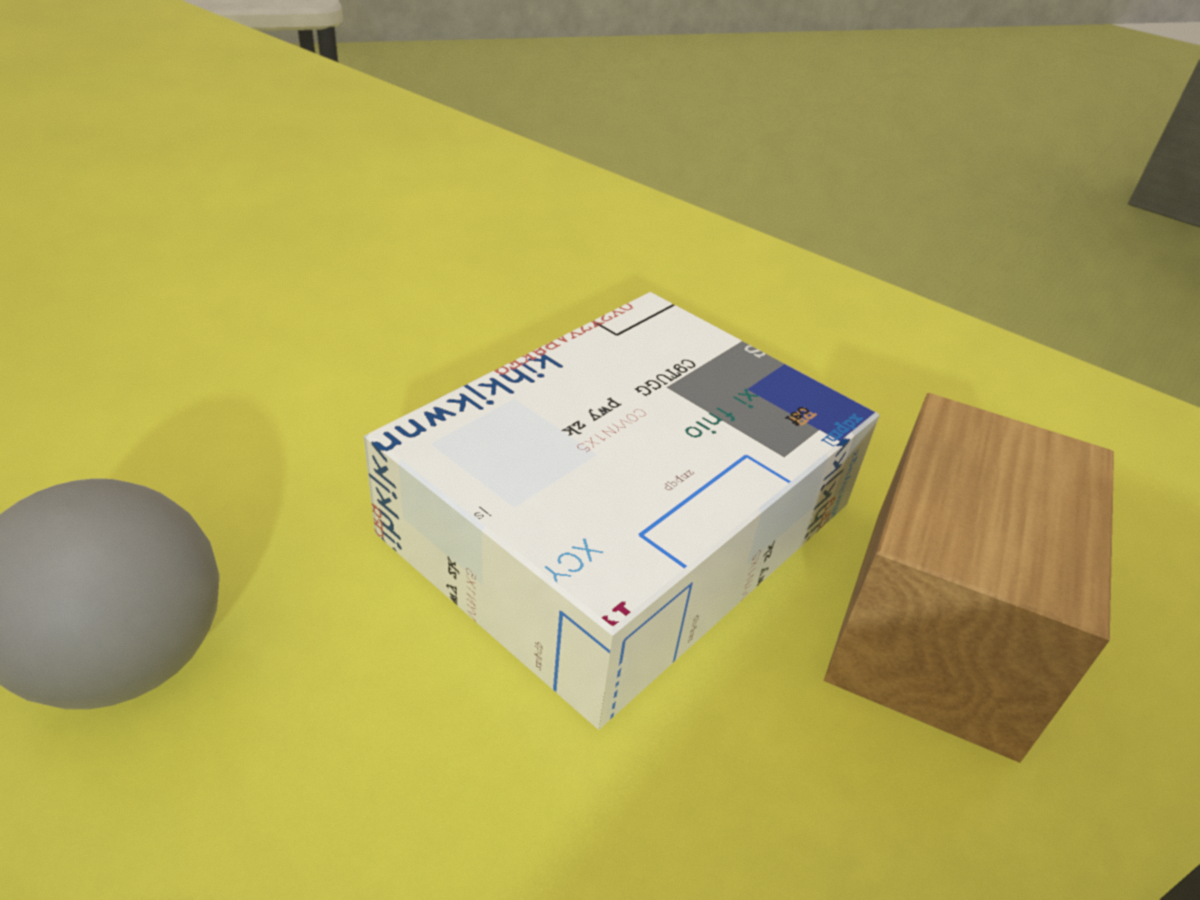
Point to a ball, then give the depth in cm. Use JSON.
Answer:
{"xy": [100, 593], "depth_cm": 13.9}

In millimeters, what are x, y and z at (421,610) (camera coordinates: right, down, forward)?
(-37, 33, 184)

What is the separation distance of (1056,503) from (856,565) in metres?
0.049

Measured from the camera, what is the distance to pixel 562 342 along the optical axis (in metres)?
0.211

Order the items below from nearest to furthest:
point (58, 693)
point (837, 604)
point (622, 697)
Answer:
point (58, 693)
point (622, 697)
point (837, 604)

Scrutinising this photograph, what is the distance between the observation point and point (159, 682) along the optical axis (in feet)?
0.504

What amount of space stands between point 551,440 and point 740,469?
3.9 cm

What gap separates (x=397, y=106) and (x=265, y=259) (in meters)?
0.145

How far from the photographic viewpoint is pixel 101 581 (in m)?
0.140

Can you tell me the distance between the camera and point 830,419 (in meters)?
0.196

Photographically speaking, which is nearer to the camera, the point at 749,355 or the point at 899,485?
the point at 899,485

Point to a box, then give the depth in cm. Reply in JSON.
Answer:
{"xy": [615, 492], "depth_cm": 17.2}

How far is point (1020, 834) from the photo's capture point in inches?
6.19

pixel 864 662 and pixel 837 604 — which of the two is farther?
pixel 837 604

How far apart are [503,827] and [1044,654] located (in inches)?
3.80

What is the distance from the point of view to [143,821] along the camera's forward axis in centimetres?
14.6

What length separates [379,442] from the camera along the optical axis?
0.178m

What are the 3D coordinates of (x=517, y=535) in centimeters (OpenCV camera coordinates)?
(-1.5, 1.6, 16.2)

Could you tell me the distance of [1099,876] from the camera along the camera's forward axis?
153mm
